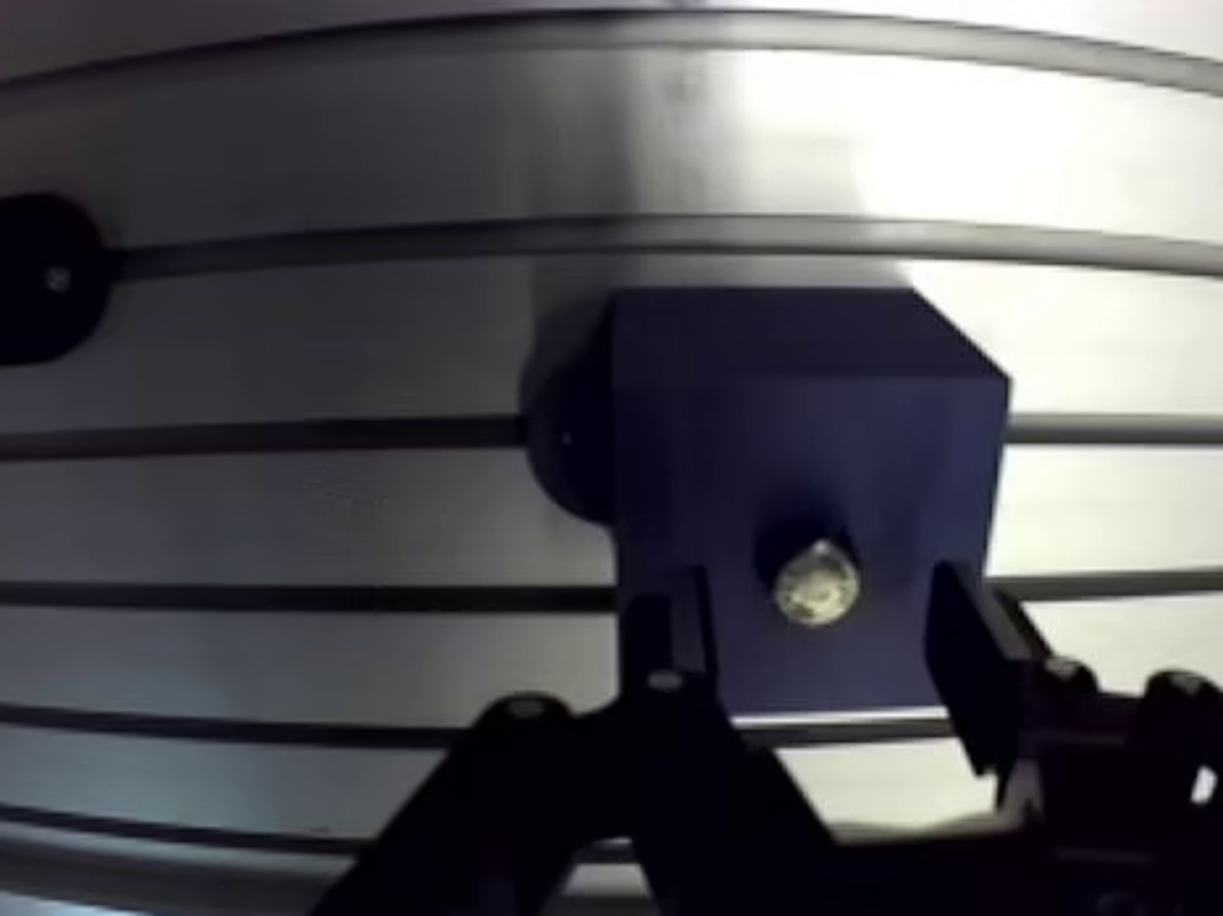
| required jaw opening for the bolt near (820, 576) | 1.6 centimetres |
